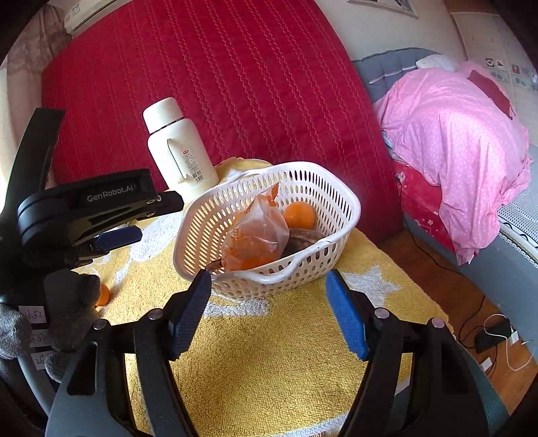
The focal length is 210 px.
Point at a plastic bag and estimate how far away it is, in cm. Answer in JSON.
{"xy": [256, 238], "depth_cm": 16.8}
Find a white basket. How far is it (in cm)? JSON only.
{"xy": [303, 181], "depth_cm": 26.0}
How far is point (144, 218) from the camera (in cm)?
13.5
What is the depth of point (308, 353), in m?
0.132
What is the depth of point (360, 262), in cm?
19.2
